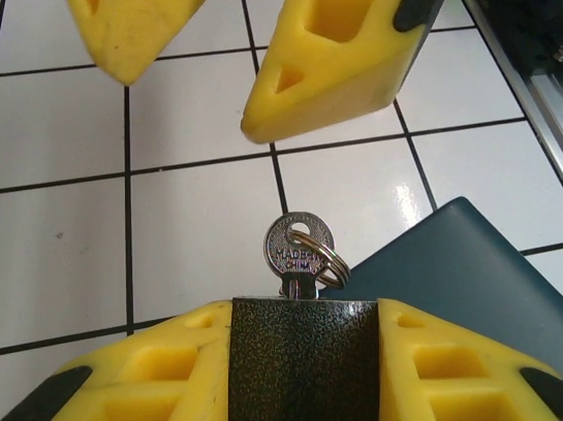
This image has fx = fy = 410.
[request] what in-plane offset gets the end effector aligned with the key near (x=296, y=249) in the wrist cam view
[reply] 0mm to the left, 10mm up.
[request] Estimate the distance from the fingertips to the padlock near (x=305, y=360).
[reply] 12mm.
[request] Determine the axial distance between the fingertips and the key near (x=296, y=249).
Options: 62mm | 15mm | 126mm | 31mm
[reply] 15mm
